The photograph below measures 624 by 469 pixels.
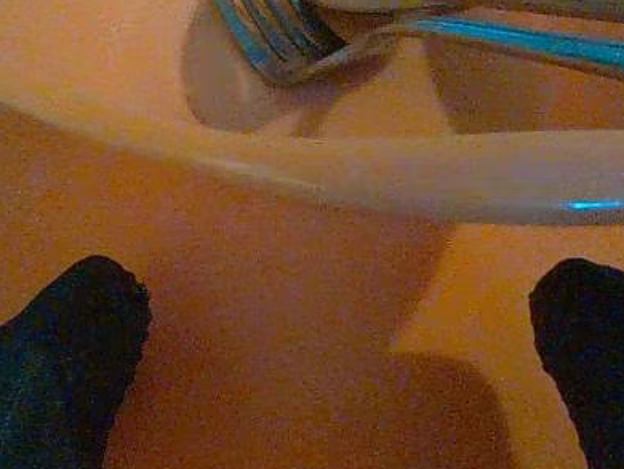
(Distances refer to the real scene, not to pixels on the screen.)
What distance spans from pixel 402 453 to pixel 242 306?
0.04 m

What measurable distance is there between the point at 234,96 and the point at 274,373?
0.06 meters

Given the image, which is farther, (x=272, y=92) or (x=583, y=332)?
(x=272, y=92)

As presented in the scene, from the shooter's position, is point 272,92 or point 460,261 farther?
point 272,92

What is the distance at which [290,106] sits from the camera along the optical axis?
0.14 meters

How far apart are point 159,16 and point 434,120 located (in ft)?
0.21

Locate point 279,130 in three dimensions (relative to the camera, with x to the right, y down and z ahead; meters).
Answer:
(-0.007, -0.022, 0.135)

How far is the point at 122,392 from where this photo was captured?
91mm

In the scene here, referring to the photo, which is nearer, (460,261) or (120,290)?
(120,290)

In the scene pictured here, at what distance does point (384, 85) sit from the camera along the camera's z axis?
0.463ft

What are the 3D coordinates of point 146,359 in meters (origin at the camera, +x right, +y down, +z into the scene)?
(-0.027, 0.020, 0.102)

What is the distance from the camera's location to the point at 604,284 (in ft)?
0.29

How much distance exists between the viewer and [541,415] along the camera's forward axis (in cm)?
10.3

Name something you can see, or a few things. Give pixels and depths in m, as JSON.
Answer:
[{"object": "plate", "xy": [293, 394], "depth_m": 0.103}]

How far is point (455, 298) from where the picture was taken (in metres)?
0.11

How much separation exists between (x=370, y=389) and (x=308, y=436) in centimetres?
1.3

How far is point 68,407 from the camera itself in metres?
0.07

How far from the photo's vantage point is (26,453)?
2.52 inches
